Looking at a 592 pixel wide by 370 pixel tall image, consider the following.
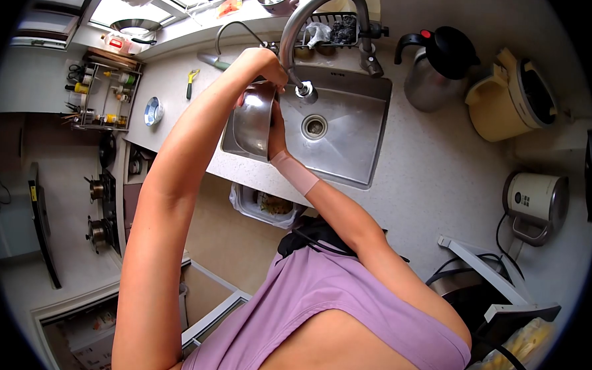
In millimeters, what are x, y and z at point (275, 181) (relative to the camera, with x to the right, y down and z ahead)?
(-66, -13, 658)

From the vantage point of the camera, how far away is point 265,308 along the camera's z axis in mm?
245

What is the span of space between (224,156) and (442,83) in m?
0.72

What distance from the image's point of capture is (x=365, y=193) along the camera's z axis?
22.44 inches

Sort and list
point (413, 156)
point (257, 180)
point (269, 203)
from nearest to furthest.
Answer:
point (413, 156) < point (257, 180) < point (269, 203)

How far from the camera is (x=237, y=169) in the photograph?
0.70m

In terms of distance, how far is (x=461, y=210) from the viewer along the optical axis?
1.539 feet

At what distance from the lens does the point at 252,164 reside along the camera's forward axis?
68.2 centimetres

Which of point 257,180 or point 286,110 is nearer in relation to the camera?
point 257,180

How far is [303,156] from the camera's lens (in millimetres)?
869

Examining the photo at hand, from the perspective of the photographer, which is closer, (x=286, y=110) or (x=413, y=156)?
(x=413, y=156)

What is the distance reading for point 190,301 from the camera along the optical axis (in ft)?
6.82

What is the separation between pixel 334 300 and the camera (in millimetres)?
232

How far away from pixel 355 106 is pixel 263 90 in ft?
1.92

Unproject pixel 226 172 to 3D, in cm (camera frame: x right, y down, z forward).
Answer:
(-25.3, -4.3, 71.5)

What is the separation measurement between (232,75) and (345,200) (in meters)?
0.28

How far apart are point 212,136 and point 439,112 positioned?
0.60 m

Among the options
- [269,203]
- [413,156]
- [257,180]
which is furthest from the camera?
[269,203]

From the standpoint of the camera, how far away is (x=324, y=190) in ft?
1.24

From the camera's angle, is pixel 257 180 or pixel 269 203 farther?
pixel 269 203

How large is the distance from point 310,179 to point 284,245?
230 mm

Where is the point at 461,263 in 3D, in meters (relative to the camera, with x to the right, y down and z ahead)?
(0.540, 0.263, 0.464)

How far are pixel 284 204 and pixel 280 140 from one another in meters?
0.53
